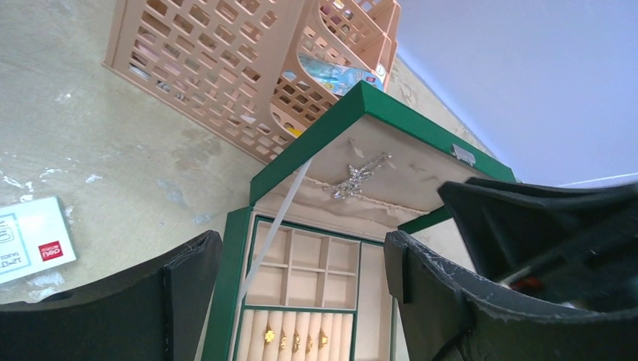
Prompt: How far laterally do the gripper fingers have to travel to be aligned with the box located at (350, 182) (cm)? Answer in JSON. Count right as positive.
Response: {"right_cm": 3.6}

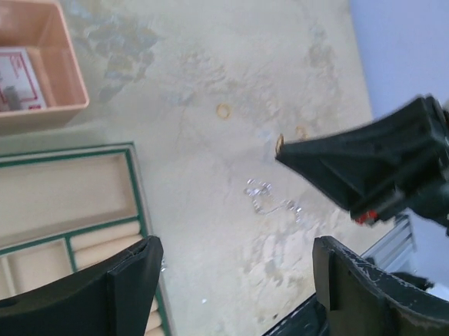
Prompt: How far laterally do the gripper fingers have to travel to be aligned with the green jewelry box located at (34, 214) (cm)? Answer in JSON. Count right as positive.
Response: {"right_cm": -18.1}

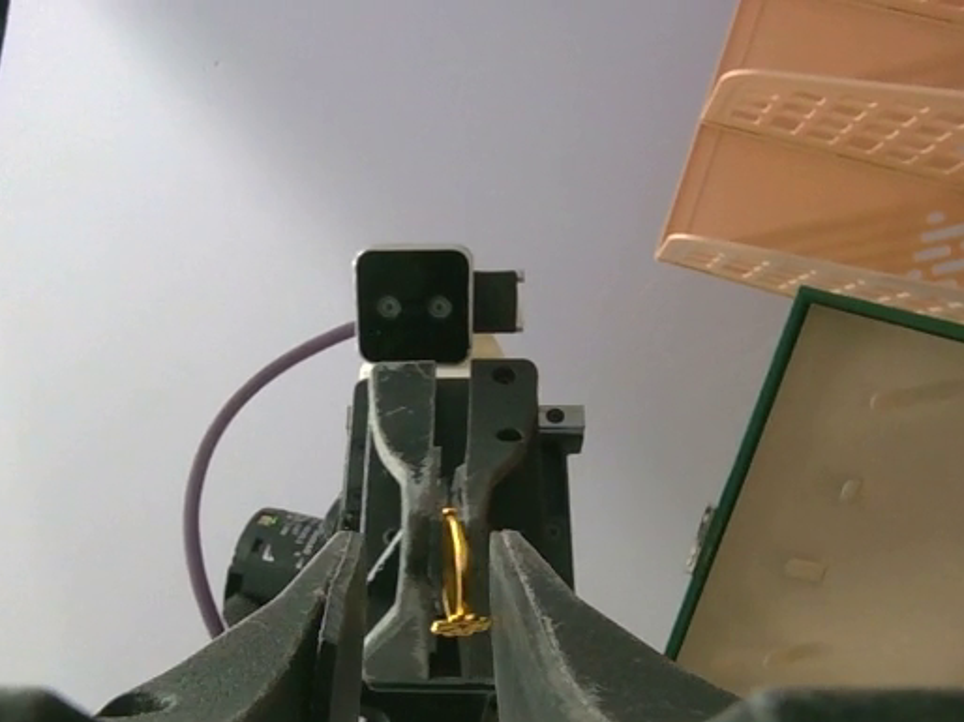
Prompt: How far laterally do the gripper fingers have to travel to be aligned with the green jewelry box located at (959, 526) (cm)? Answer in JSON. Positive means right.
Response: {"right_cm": 21.3}

